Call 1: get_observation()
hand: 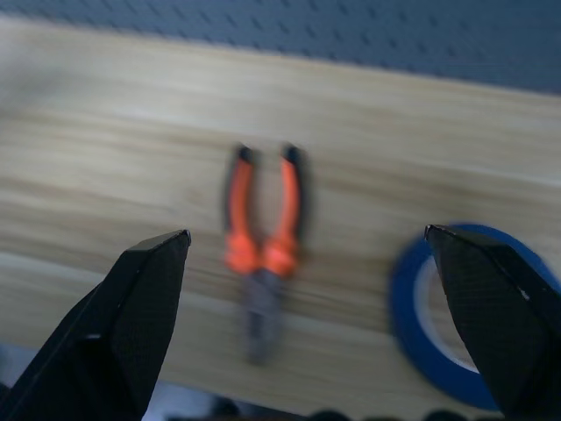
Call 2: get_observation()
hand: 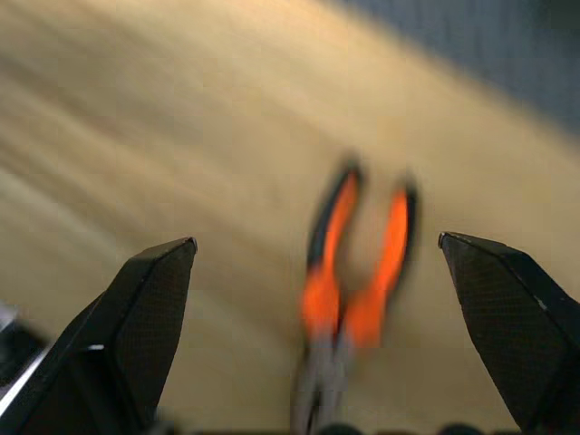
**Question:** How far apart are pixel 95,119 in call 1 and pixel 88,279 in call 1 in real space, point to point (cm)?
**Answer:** 14.0

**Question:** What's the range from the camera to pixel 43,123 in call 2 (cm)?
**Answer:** 20.2

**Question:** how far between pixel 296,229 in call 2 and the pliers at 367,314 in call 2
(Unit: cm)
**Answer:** 5.9

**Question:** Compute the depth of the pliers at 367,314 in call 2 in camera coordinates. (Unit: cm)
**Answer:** 17.7

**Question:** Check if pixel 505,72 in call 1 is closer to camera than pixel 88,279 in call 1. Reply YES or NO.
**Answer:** NO

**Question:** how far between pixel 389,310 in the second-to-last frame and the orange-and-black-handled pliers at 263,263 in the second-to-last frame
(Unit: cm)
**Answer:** 8.4

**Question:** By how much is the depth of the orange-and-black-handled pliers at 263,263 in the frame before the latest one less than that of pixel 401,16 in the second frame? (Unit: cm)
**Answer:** 4.6

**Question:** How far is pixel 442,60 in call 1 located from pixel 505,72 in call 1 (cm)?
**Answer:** 5.6

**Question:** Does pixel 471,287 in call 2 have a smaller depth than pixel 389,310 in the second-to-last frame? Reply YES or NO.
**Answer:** YES

